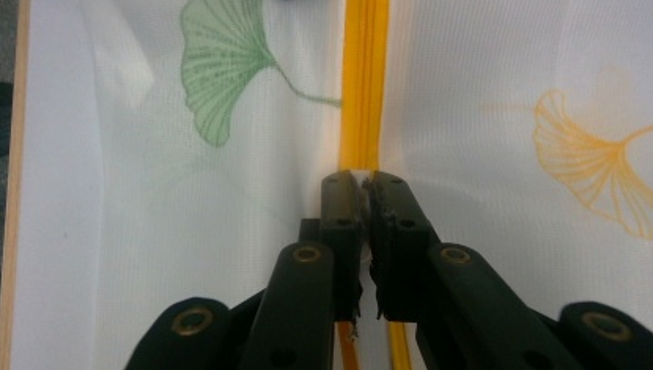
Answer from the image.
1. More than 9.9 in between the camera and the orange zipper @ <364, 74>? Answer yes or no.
no
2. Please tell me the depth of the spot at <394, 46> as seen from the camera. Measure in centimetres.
About 11.0 cm from the camera.
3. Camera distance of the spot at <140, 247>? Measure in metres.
I'd say 0.113 m.
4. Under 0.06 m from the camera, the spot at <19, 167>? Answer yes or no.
no
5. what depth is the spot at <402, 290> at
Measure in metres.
Roughly 0.076 m from the viewpoint.
